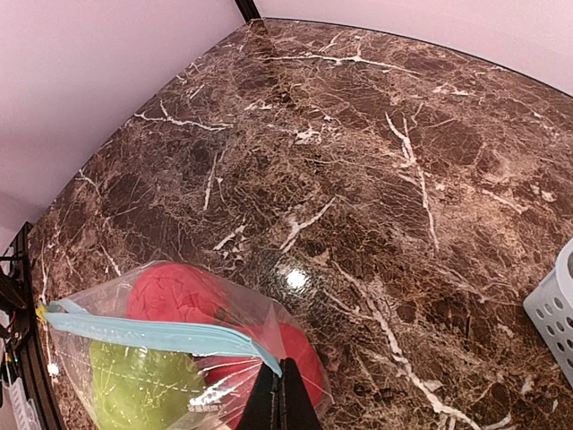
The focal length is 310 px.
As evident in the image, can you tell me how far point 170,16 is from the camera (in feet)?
1.769

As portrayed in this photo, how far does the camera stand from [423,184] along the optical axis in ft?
0.842

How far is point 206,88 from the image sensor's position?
489 millimetres

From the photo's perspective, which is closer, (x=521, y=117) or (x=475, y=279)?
(x=475, y=279)

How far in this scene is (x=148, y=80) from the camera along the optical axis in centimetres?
58.3

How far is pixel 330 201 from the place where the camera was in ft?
0.933

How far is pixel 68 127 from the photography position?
507 millimetres

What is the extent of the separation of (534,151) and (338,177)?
0.682ft

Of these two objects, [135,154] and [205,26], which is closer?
[135,154]

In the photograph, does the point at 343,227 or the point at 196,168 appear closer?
the point at 343,227

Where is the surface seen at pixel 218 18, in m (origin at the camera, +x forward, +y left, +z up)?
(0.614, 0.140, 0.466)

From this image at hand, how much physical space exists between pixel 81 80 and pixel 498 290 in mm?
712

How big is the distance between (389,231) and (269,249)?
0.354ft

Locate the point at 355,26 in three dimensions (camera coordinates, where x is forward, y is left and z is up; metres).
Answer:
(0.475, -0.142, 0.345)

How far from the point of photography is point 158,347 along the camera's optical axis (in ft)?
0.416

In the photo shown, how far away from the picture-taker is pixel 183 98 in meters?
0.502

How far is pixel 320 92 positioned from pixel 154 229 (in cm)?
27.1

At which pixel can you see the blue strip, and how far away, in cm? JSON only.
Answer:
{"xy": [160, 334], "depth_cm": 12.4}

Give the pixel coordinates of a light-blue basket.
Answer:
(556, 305)
